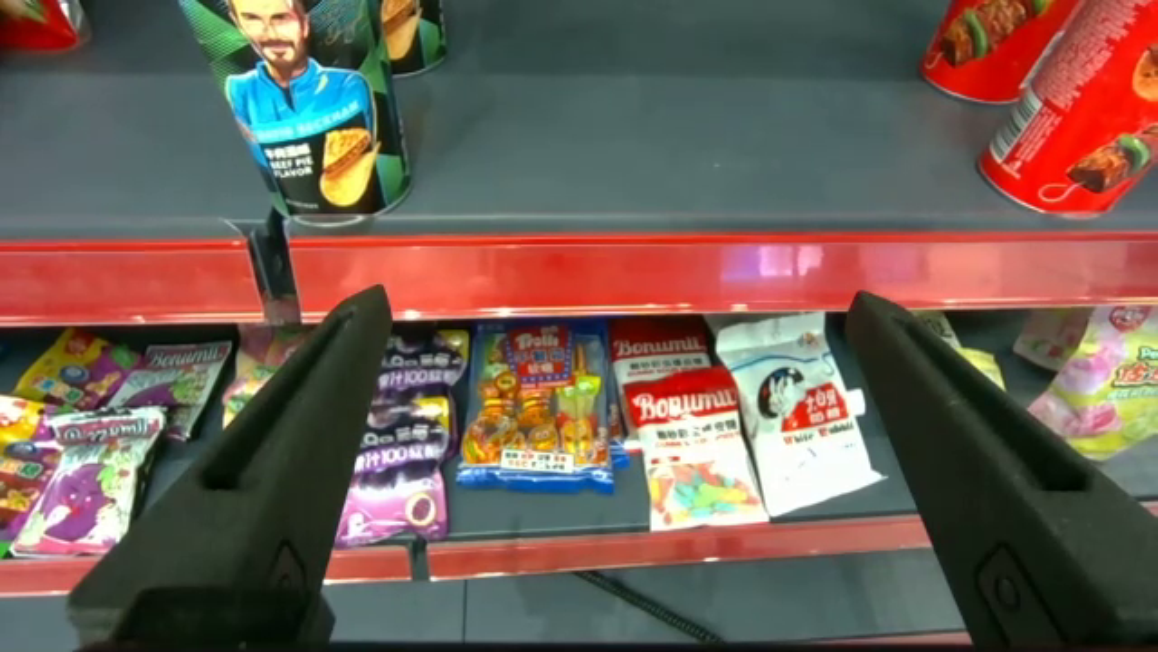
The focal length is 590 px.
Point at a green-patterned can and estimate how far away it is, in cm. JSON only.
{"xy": [299, 69], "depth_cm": 21.6}
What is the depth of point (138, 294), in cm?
27.3
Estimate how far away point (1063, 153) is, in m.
0.28
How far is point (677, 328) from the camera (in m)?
0.75
